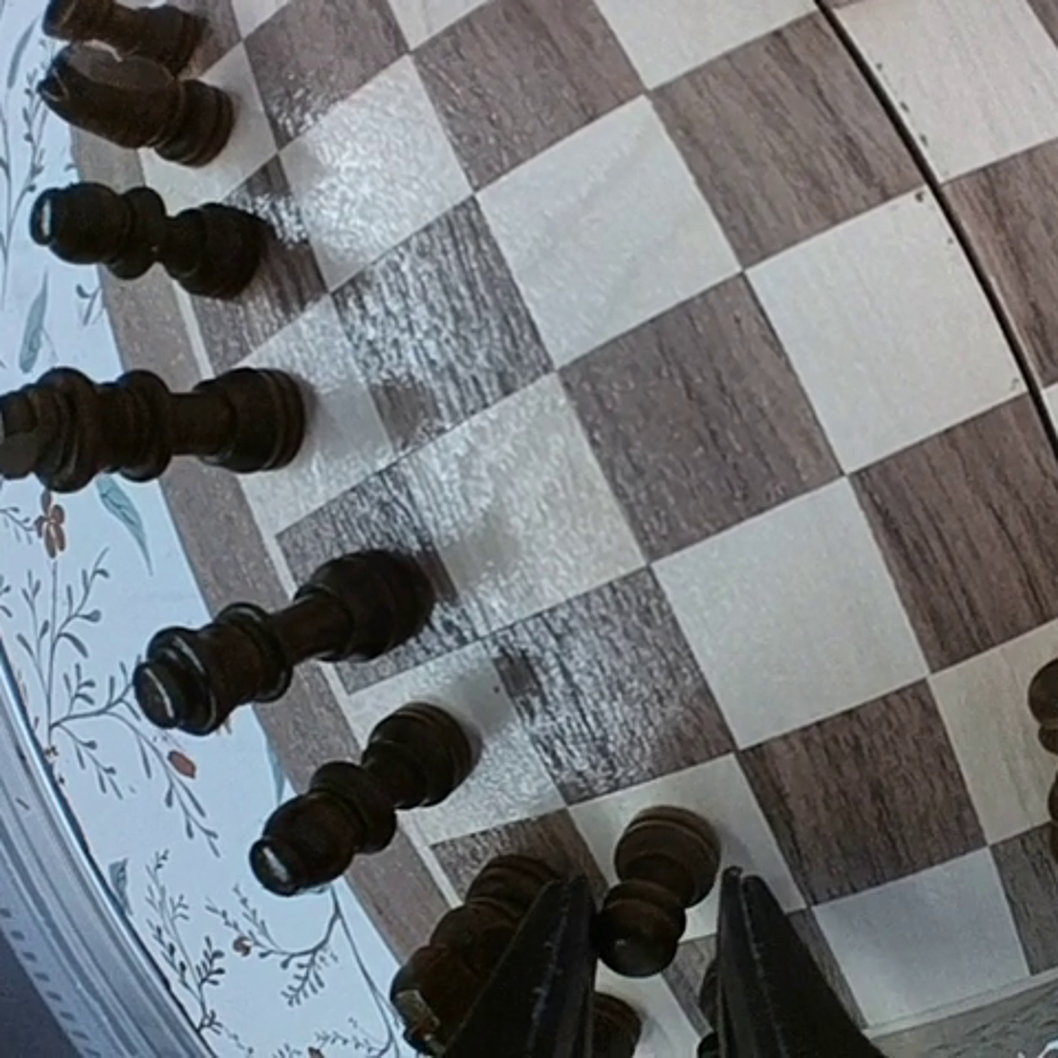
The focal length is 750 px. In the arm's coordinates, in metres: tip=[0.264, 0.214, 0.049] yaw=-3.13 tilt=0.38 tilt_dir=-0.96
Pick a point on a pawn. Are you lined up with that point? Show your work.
Pawn: pixel (653, 867)
Going straight down, the gripper lands at: (652, 908)
Offset right in the image ≈ -0.001 m
Offset up in the image ≈ 0.003 m
Image right, in the arm's axes = (cos(yaw), sin(yaw)) = (cos(-3.13), sin(-3.13)) = (-1.000, -0.012)
Image up, in the arm's axes = (-sin(yaw), cos(yaw)) = (0.012, -1.000)
Move = offset right × image right + offset up × image up = -0.001 × (-1.000, -0.012) + 0.003 × (0.012, -1.000) = (0.001, -0.003) m
Goal = tip + move = (0.264, 0.214) + (0.001, -0.003) = (0.265, 0.211) m
Distance to move = √(0.001² + (-0.003)²) = 0.003 m
Lined up (within 0.02 m)? 0.003 < 0.02, so yes
